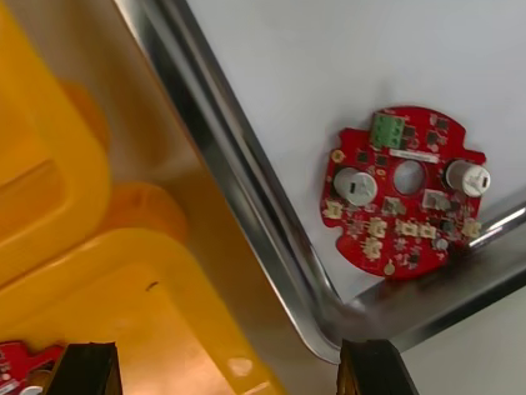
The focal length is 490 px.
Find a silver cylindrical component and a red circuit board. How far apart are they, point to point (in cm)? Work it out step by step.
Silver cylindrical component: pixel (472, 180), depth ≈ 24.3 cm
Red circuit board: pixel (395, 233), depth ≈ 25.6 cm
Offset across the image ≈ 4.5 cm
Depth offset = 25.6 − 24.3 = 1.3 cm
Straight-line distance = √(offset across the image² + depth offset²) = √(4.5² + 1.3²) = 4.7 cm
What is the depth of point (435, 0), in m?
0.240
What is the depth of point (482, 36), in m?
0.249
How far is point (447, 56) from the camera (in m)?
0.248
